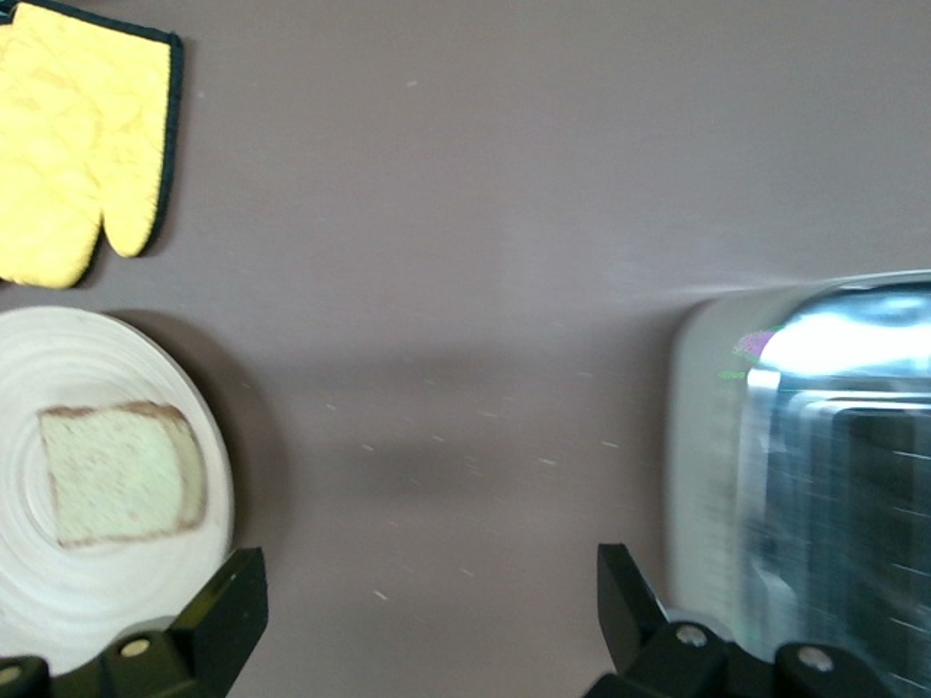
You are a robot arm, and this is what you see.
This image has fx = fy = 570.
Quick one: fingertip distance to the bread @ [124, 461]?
About 397 mm.
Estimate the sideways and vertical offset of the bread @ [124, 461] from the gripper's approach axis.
266 mm to the left, 63 mm down.
